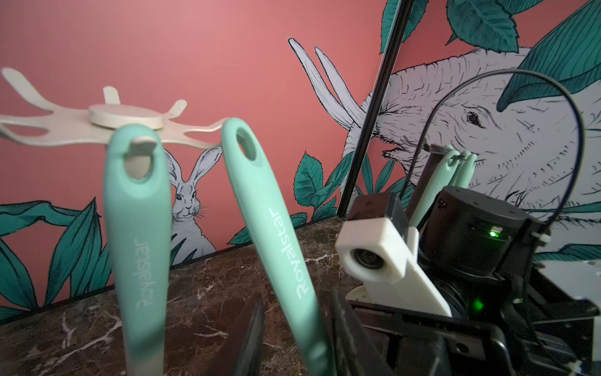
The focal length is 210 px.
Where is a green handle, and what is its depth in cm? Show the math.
Pixel: (255, 187)
Opposite edges: (258, 255), (297, 240)
Size in pixels = √((297 - 258)² + (255 - 240)²) = 42 px
Actual size ≈ 1.7 cm
Depth = focal length · actual size / size in pixels = 210 · 1.7 / 42 = 8.5 cm
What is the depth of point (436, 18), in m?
0.67
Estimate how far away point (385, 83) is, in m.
0.80
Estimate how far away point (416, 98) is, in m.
0.74
